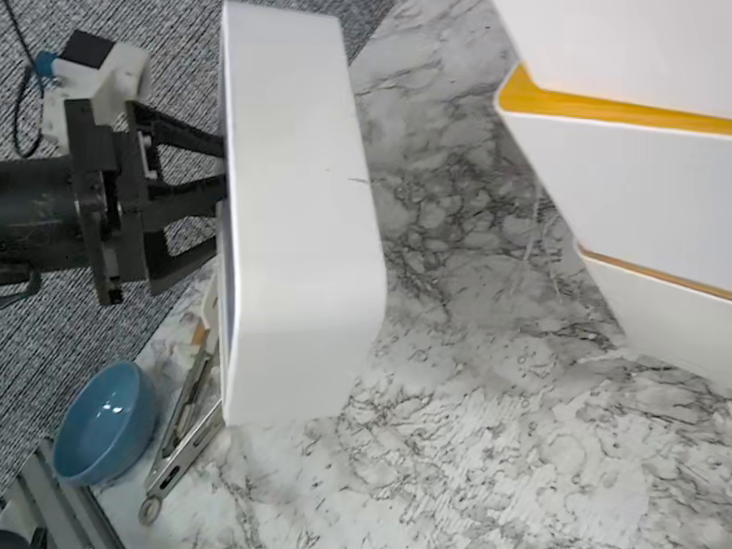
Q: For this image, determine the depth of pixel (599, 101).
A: approximately 223 mm
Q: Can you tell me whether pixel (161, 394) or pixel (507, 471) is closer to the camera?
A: pixel (507, 471)
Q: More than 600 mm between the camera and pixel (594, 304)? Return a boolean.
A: false
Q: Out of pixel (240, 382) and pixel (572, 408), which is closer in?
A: pixel (240, 382)
